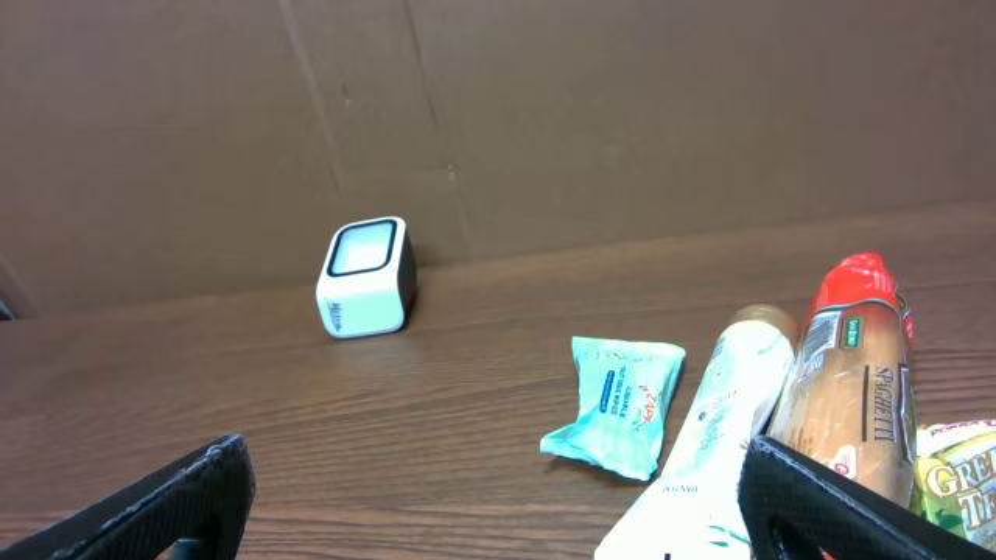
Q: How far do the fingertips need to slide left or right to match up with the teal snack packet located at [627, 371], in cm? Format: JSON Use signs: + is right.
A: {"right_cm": 9.2}
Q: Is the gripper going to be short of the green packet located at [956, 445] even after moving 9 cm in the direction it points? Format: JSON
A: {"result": true}
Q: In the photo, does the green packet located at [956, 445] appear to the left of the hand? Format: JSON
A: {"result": false}
